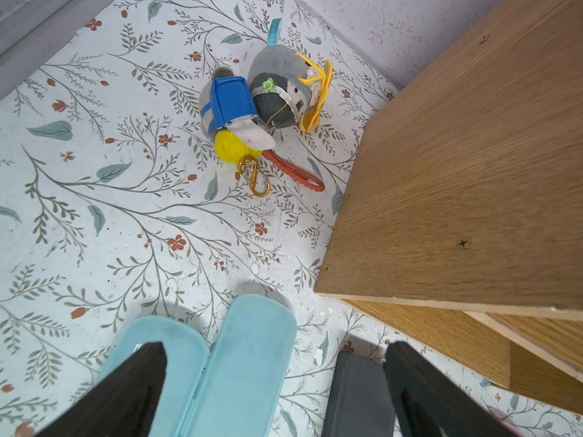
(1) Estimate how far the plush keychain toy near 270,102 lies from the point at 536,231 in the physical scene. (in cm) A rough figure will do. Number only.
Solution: 23
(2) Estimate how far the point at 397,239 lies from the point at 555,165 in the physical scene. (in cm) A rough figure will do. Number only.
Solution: 10
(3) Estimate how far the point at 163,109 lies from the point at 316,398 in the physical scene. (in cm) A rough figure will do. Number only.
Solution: 33
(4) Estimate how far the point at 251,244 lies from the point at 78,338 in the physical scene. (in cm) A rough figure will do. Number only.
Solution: 16
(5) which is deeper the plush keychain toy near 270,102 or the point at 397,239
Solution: plush keychain toy near 270,102
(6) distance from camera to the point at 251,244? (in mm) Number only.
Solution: 267
